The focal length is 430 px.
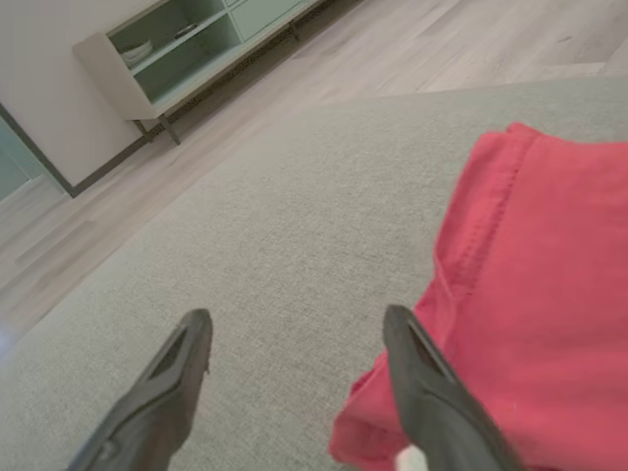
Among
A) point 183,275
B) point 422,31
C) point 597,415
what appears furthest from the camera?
point 422,31

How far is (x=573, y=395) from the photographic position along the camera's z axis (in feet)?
0.336

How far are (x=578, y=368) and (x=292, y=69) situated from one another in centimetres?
236.1

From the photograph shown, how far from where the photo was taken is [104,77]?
213.7 centimetres

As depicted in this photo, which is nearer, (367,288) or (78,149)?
(367,288)

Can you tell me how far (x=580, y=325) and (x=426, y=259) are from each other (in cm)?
11.1

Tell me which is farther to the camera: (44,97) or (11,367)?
(44,97)

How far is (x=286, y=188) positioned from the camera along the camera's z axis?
0.375 meters

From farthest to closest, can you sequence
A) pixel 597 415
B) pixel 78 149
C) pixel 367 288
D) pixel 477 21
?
pixel 78 149
pixel 477 21
pixel 367 288
pixel 597 415

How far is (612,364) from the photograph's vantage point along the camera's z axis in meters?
0.103

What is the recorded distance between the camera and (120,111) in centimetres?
227.8

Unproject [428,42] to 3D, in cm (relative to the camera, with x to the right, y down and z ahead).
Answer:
(42.6, -72.2, 172.8)

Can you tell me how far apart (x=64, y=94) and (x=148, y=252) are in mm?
2119

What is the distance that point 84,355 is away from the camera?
30.9 cm

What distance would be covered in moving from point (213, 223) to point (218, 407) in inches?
8.16

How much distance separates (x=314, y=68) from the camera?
2.143 m

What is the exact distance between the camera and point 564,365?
0.108m

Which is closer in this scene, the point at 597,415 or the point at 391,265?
the point at 597,415

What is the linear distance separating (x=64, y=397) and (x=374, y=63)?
5.770ft

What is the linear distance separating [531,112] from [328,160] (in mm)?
155

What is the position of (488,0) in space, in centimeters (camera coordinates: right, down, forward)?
(68.3, -92.0, 182.4)

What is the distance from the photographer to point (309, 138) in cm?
45.6

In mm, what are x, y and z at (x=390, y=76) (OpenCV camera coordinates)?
(270, -563, 1620)
